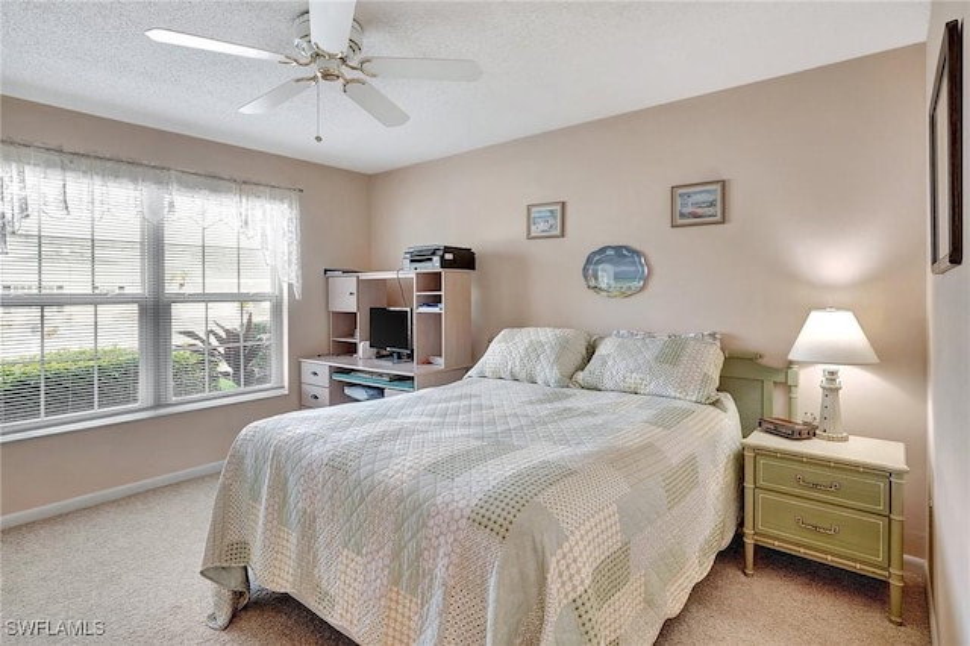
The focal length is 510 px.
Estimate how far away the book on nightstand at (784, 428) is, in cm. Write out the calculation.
Edges: (758, 423), (816, 433)
Actual size ≈ 27.6 cm
Apparent size = √((816 - 758)² + (433 - 423)²) = 59 px
Distance from the camera = focal length · actual size / apparent size = 510 · 27.6 / 59 = 238.6 cm
